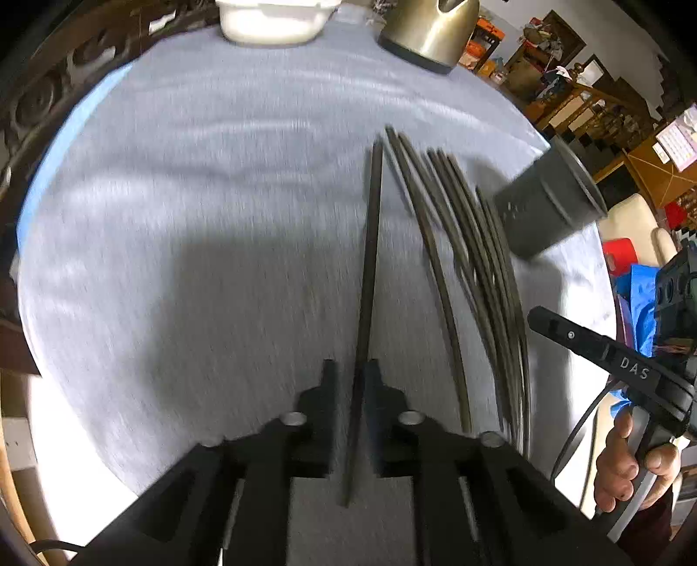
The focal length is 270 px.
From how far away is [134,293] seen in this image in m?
0.11

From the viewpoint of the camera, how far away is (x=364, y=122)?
8.13 inches

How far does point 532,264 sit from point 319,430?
0.25 m

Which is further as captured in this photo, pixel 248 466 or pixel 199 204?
pixel 199 204

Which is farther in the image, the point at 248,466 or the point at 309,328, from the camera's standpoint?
the point at 309,328

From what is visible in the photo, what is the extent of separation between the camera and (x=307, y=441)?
0.237 feet

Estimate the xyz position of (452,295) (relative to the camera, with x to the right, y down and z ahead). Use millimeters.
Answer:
(72, -2, 172)

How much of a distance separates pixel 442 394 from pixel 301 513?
0.11 metres

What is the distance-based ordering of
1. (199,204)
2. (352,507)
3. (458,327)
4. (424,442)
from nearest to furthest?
(424,442) < (352,507) < (199,204) < (458,327)

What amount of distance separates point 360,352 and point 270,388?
5.1cm

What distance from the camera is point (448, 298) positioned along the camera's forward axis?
170 millimetres

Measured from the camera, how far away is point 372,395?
92mm

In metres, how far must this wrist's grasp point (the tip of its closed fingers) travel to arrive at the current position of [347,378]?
0.009

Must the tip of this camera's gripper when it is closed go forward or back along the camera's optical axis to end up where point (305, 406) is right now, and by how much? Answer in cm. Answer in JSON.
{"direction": "back", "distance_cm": 4.1}

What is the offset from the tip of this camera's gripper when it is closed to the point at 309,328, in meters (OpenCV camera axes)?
(-0.020, -0.019, 0.007)

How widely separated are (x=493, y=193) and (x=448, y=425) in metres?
0.23

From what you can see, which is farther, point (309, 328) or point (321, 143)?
point (321, 143)

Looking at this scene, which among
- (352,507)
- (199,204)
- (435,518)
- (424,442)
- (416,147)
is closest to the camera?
(435,518)

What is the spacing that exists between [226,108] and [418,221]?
189mm

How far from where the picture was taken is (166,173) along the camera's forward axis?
137mm

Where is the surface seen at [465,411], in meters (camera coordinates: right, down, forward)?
(0.076, 0.072, 0.148)

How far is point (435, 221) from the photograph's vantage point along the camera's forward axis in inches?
7.40

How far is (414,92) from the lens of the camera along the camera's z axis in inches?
10.42

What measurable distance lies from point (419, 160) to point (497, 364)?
18.0 cm

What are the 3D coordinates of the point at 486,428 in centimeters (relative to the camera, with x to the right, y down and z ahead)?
(9.7, 9.0, 15.1)

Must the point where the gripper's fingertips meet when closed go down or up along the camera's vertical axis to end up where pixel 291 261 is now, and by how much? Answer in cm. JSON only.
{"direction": "up", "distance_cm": 5.6}

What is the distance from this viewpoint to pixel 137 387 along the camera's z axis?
10.1 centimetres
